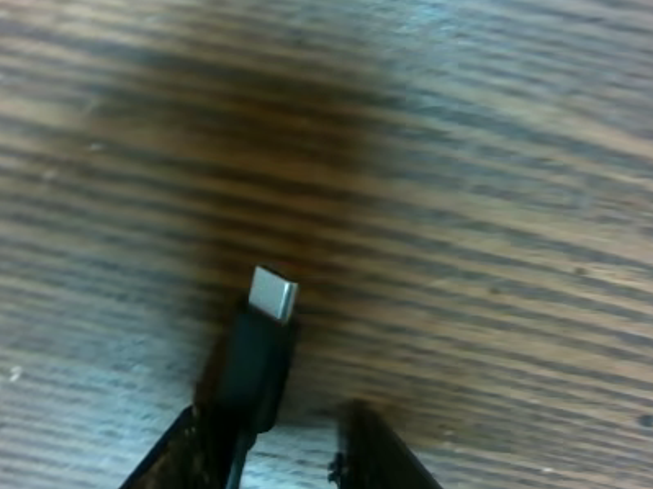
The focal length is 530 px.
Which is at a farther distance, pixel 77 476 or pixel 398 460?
pixel 77 476

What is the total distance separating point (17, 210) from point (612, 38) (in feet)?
0.325

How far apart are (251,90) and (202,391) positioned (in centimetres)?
5.4

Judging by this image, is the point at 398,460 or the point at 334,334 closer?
the point at 398,460

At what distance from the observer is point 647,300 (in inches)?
3.73

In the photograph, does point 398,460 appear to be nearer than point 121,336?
Yes

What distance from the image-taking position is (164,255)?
8.9 cm

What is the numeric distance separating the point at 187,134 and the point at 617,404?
3.56 inches

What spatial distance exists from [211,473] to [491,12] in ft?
0.257

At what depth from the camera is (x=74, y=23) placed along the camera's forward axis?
0.258 feet

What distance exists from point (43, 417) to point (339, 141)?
0.243ft

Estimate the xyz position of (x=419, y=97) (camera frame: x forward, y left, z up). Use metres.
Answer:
(0.084, -0.015, 0.023)

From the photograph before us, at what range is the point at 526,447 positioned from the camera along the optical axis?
0.333 ft

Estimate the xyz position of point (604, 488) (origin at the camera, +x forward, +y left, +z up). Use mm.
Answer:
(105, -53, -47)

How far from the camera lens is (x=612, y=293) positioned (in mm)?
94

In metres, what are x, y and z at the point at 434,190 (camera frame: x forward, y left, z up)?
(0.088, -0.018, 0.009)

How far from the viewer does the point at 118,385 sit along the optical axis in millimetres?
95

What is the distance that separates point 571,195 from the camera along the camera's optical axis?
0.293 feet

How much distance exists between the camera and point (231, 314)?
92 millimetres

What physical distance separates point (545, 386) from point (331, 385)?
0.039 metres

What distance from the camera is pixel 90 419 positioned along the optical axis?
0.316 ft
